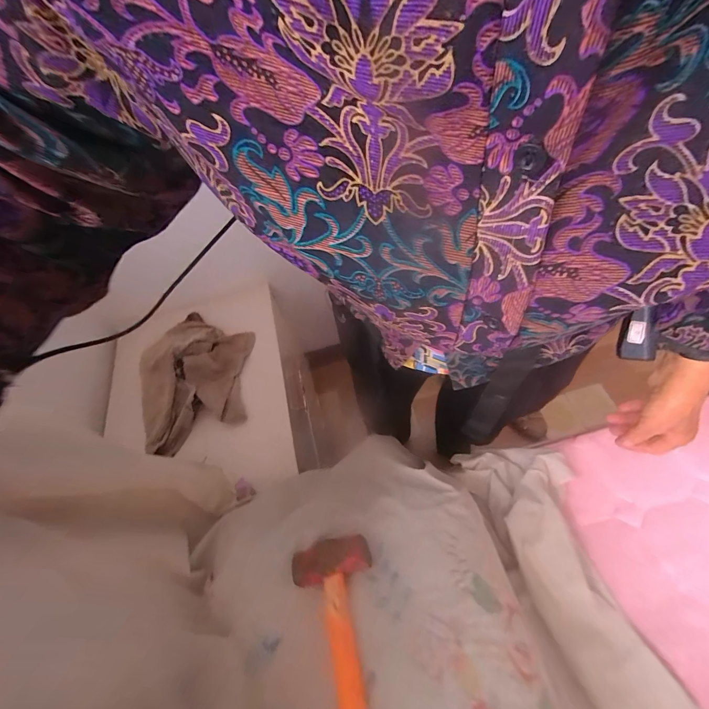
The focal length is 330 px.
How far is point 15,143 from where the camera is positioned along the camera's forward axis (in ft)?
0.56

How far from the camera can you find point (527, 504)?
0.51 metres

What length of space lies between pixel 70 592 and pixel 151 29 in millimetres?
440

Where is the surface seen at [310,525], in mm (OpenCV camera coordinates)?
(-62, 239, 466)

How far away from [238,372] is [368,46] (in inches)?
26.31

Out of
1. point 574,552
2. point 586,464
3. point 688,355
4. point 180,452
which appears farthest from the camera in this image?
point 180,452

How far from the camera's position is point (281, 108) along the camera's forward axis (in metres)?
0.14

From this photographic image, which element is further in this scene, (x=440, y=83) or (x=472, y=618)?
(x=472, y=618)

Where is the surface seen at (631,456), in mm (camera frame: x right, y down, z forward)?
(450, 166, 543)

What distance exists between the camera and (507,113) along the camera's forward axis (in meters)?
0.12

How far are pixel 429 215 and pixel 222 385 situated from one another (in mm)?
638

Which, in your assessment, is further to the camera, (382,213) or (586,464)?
(586,464)

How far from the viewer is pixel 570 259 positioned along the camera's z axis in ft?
0.48

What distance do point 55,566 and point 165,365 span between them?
408 mm

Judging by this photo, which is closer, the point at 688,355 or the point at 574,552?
the point at 688,355

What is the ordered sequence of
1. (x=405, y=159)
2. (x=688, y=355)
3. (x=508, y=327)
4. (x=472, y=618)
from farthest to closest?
(x=472, y=618), (x=688, y=355), (x=508, y=327), (x=405, y=159)

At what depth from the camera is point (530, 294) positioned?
0.522 feet

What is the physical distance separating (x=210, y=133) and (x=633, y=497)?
2.304 feet

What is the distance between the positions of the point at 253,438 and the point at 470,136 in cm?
61.9

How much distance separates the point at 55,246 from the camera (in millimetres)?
227

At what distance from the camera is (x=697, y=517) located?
1.638ft

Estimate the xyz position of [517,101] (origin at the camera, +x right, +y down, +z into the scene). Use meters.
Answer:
(0.056, -0.087, 0.115)

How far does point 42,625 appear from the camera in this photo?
0.30 metres
